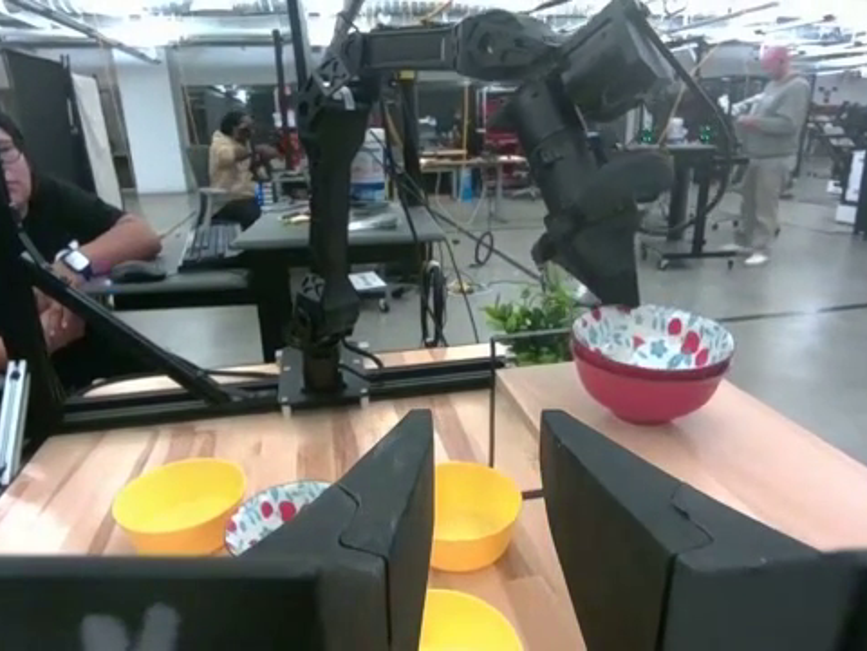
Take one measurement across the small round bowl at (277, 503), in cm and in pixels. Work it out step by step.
Actual size ~ 9.2 cm
Edges: (225, 539), (310, 481)
Apparent size = sqrt((310 - 225)**2 + (539 - 481)**2) = 103 px
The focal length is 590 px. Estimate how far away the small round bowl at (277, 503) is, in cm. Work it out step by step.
Depth = focal length * actual size / apparent size = 590 * 9.2 / 103 = 52.7 cm
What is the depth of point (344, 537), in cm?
6.2
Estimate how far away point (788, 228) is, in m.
5.596
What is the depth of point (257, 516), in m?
0.527
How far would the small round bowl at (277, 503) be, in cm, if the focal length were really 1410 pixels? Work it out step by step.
Depth = focal length * actual size / apparent size = 1410 * 9.2 / 103 = 125.9 cm
